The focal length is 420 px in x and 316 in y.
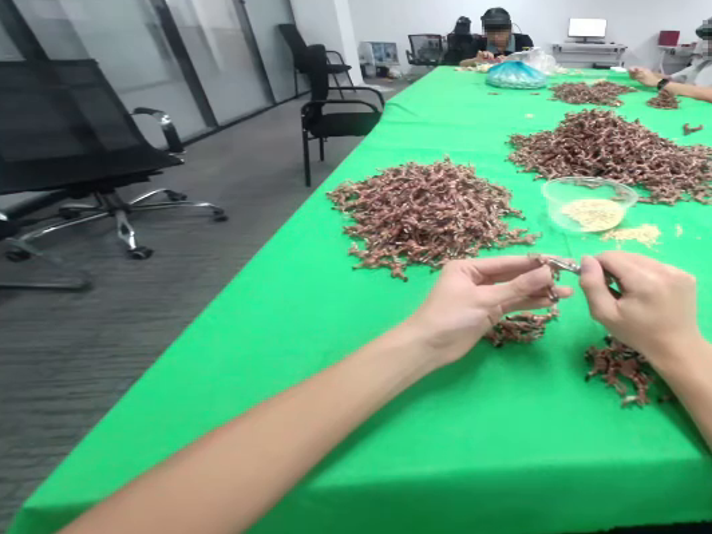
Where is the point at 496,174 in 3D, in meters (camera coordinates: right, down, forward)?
(0.247, -0.227, 0.754)

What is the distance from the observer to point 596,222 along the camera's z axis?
540 millimetres

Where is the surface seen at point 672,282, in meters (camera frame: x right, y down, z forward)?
(0.230, 0.024, 0.272)

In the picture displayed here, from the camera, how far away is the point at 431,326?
0.327m

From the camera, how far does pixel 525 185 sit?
699 mm

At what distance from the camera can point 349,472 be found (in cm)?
34.5

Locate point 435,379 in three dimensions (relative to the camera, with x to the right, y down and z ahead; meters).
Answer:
(0.067, 0.126, 0.387)

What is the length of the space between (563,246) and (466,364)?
251 millimetres

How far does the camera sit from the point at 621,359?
342 millimetres

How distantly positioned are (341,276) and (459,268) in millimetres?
200

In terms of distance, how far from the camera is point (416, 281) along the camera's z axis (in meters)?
0.510

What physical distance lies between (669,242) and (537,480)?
1.331 ft

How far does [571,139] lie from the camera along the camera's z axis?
0.708m

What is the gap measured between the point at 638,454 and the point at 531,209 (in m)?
0.444

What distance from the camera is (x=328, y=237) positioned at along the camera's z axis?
0.615 meters

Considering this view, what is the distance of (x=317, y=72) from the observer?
2294mm
